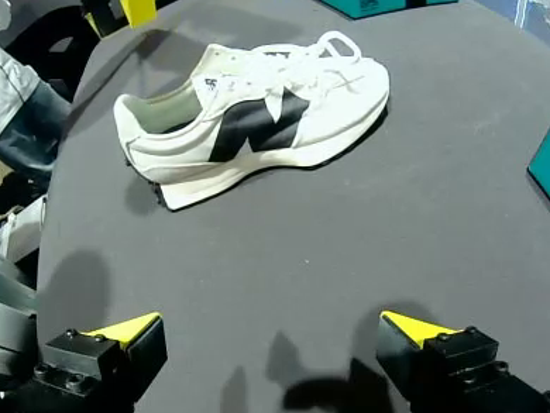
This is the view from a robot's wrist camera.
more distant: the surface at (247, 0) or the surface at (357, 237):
surface at (247, 0)
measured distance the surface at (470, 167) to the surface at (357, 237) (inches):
5.8
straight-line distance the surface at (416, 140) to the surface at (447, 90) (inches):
4.4
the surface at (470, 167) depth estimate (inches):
10.2
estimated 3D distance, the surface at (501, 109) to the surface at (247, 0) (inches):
25.3
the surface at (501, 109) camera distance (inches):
11.4
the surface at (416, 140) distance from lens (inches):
11.5
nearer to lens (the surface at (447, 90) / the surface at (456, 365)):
surface at (456, 365)
